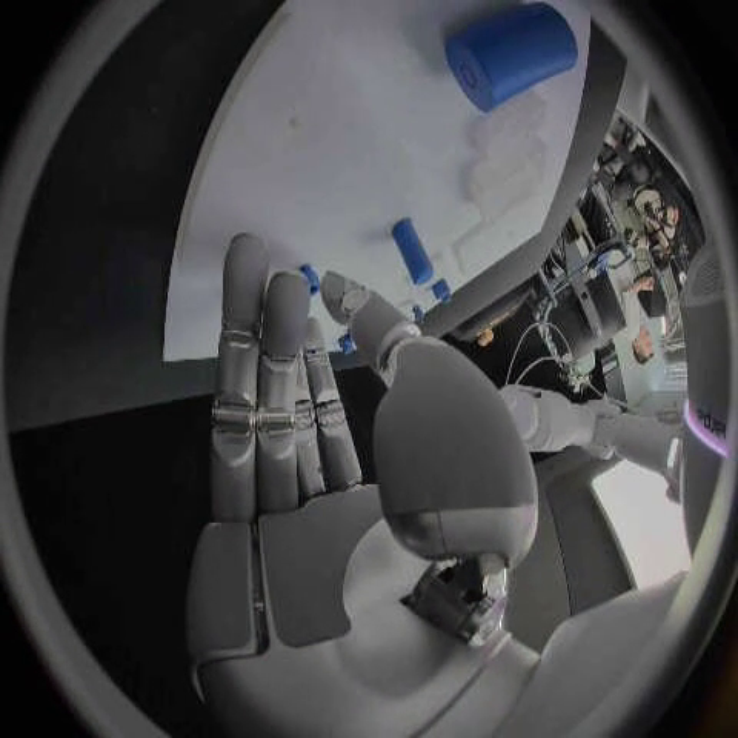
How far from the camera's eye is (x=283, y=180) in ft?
0.245

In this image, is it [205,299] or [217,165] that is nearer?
[217,165]

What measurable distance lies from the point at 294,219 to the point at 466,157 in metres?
0.115

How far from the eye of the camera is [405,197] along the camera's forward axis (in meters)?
0.116

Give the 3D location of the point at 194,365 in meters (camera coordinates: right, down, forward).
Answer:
(-0.210, -0.004, 0.207)

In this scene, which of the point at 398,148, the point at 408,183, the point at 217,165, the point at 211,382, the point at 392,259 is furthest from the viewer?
the point at 211,382

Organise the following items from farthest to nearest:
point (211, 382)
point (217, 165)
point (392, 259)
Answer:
point (211, 382), point (392, 259), point (217, 165)

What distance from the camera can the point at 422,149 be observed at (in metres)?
0.087

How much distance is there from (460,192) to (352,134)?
0.107 meters

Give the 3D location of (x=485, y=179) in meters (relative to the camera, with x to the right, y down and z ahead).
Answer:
(0.096, -0.121, 0.123)

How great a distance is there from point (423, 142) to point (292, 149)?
68mm

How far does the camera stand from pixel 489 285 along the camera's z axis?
0.592 metres

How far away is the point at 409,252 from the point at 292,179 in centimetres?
8.2

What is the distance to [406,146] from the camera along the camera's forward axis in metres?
0.083

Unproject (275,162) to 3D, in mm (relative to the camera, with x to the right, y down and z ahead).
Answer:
(-37, -68, 66)

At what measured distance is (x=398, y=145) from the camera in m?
0.081

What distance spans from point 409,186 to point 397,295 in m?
0.156

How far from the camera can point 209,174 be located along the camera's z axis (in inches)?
2.16

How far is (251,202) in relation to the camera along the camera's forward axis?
0.076 meters

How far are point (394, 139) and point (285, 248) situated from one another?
0.254 feet

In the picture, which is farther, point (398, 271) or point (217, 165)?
point (398, 271)

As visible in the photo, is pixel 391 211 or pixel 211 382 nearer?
pixel 391 211

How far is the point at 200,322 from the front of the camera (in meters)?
0.134
